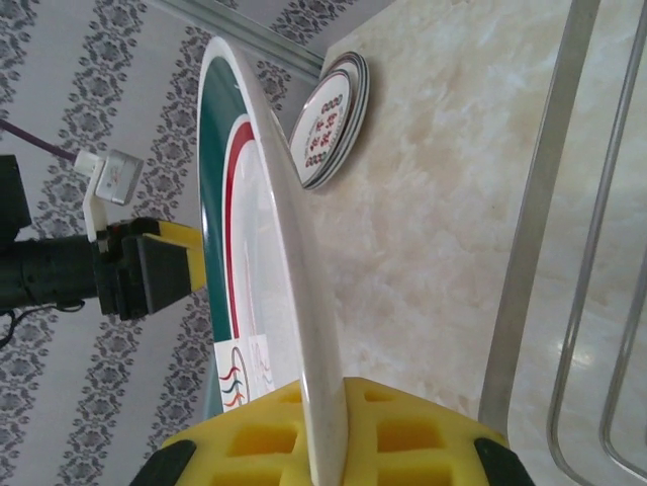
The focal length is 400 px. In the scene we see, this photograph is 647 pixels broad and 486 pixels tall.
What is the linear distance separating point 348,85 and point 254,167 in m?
0.42

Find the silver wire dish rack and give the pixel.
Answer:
(534,243)

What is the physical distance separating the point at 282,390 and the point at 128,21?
752 mm

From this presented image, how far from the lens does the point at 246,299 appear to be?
0.19 m

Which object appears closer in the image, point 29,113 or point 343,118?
point 343,118

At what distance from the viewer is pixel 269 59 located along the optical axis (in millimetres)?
745

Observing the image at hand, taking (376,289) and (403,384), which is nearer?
(403,384)

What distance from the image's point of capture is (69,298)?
0.33 meters

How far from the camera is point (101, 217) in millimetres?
328

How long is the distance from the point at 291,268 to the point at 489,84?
343 mm

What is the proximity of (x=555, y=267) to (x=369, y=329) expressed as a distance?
0.20 metres

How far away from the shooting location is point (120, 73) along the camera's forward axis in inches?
25.54

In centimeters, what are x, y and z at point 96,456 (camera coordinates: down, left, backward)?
(38.0, 41.4, -71.7)

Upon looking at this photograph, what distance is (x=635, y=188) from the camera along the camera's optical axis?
21.9cm

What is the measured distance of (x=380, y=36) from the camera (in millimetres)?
543

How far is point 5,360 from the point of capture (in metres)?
0.64

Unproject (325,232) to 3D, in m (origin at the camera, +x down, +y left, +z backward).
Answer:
(-0.020, -0.002, -0.545)

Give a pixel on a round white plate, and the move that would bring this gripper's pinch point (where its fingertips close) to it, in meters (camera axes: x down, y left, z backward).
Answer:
[265,233], offset (-0.041, 0.023, -0.061)
